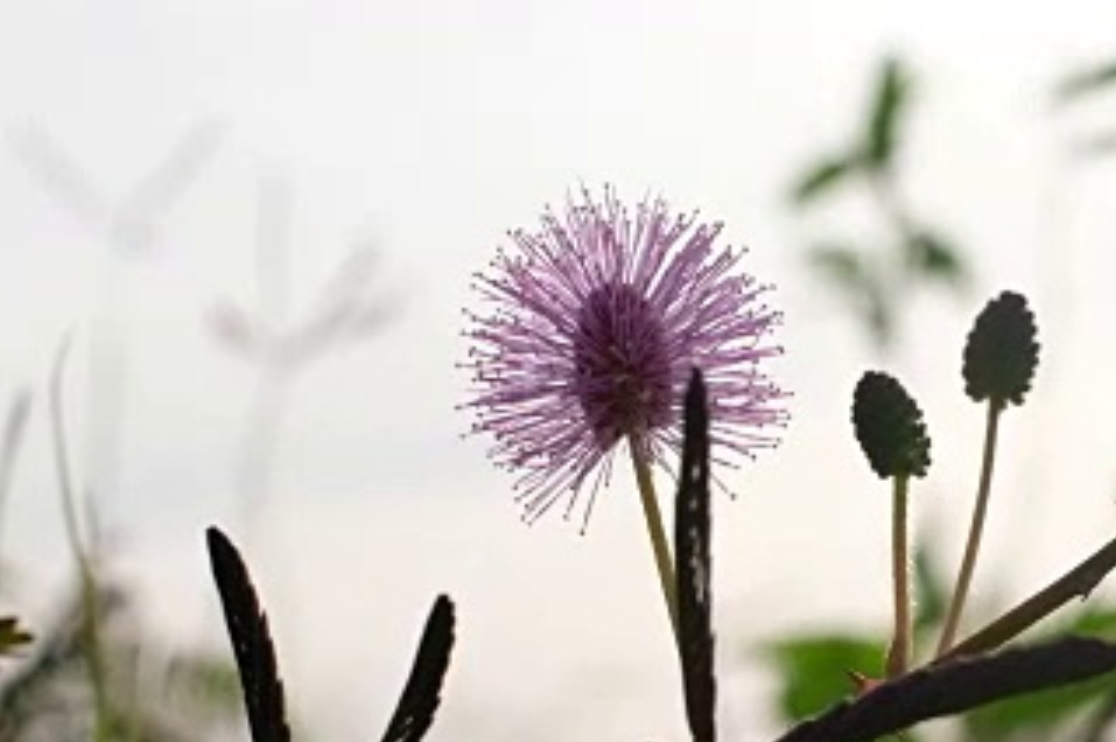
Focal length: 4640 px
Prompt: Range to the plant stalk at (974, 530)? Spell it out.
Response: twenty-eight centimetres

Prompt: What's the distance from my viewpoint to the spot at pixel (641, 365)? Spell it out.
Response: thirty centimetres

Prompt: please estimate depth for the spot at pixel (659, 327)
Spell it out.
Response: thirty centimetres

